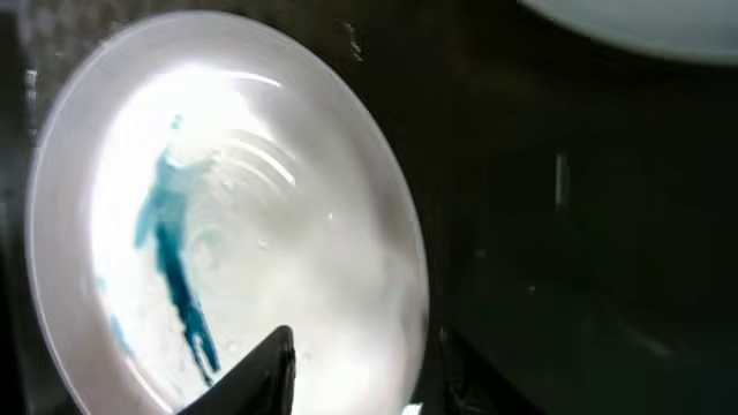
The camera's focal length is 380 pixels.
the dark tray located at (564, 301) observed depth (metres): 0.113
EE-frame delta to the white plate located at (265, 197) (metres; positive means right and up and forward): (-0.038, 0.015, 0.058)
lateral move to align with the dark tray (metres; positive means right): 0.061
